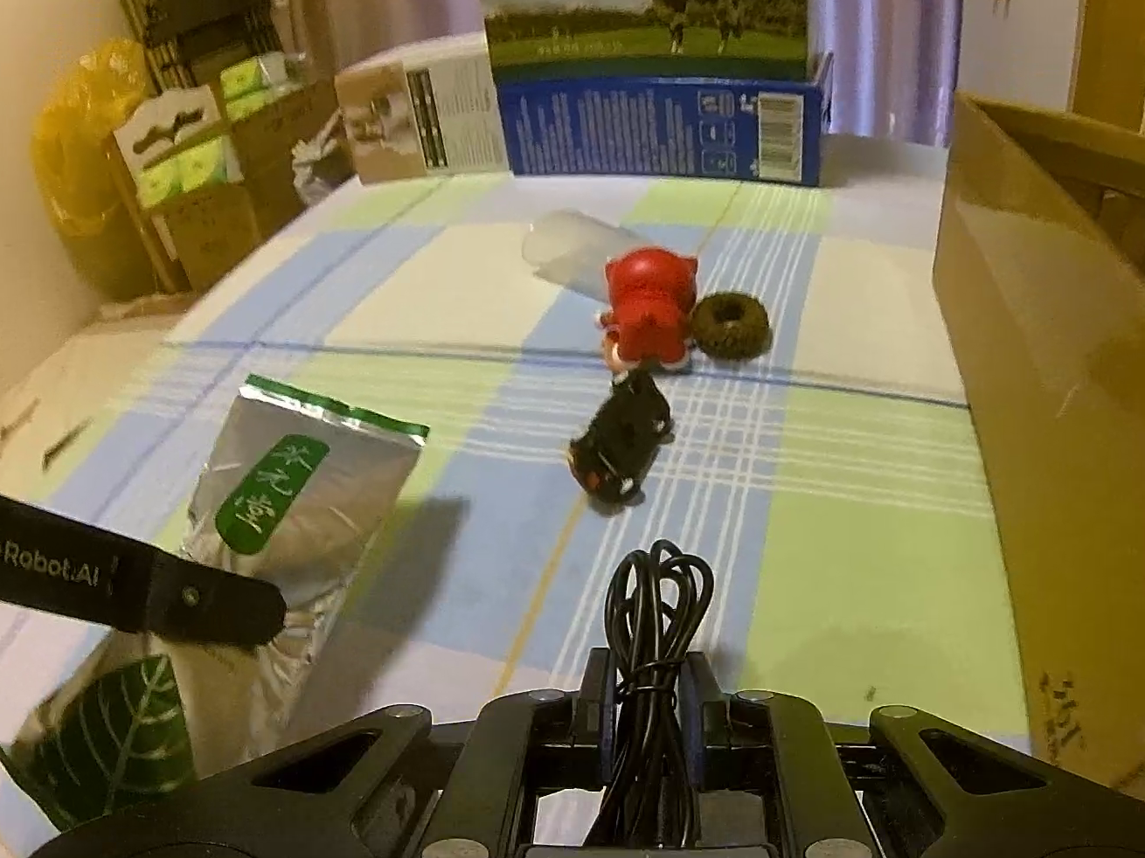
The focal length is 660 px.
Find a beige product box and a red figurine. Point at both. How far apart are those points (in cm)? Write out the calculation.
Beige product box: at (417, 104), depth ≈ 49.6 cm
Red figurine: at (645, 325), depth ≈ 30.5 cm
Offset across the image ≈ 35.7 cm
Depth offset = 49.6 − 30.5 = 19.1 cm
Total distance = √(offset across the image² + depth offset²) = √(35.7² + 19.1²) = 40.5 cm
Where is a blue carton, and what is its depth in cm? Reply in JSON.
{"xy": [596, 124], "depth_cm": 47.8}
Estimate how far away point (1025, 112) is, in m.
0.26
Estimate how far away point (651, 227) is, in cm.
43.5
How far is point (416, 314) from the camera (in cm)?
38.1
